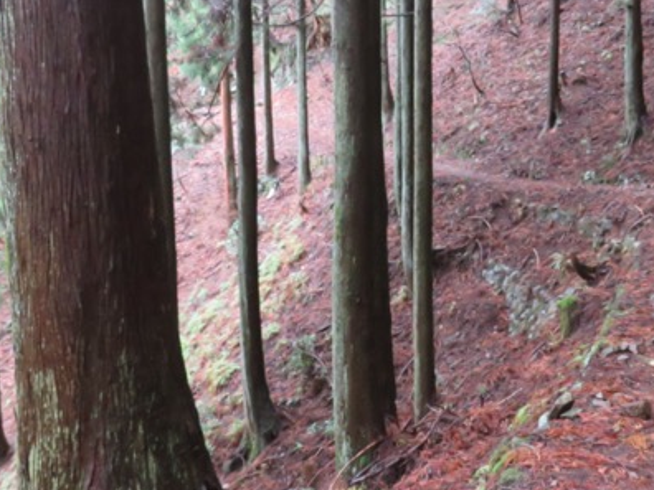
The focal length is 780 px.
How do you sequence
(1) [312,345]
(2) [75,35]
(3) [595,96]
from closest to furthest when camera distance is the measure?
(2) [75,35] → (1) [312,345] → (3) [595,96]

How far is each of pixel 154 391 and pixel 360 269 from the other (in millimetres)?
2839

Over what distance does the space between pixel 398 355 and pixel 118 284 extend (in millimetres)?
8449

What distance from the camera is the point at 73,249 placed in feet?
12.5

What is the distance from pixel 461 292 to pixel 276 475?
13.0ft

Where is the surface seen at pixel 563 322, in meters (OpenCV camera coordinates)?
(2.67, 0.87, 8.56)

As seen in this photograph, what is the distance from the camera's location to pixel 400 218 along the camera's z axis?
12.3 meters

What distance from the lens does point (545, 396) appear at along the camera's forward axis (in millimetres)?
6002

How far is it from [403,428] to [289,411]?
5.13m

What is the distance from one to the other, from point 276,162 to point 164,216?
712 inches

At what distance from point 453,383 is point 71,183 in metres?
7.03

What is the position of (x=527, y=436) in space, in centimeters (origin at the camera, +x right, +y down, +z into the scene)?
(128, 122, 492)

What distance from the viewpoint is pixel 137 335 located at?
13.0 feet

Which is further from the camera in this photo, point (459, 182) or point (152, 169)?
point (459, 182)

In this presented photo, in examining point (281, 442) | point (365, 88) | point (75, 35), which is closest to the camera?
point (75, 35)

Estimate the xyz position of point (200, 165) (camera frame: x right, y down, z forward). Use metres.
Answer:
(-4.46, -2.89, 28.80)

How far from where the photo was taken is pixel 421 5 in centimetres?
802

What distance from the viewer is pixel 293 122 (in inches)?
1063

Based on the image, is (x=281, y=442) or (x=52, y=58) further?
(x=281, y=442)

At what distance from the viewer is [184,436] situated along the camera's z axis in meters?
4.14

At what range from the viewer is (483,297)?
11682 mm

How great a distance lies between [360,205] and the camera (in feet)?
21.4

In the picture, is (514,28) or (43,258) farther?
(514,28)
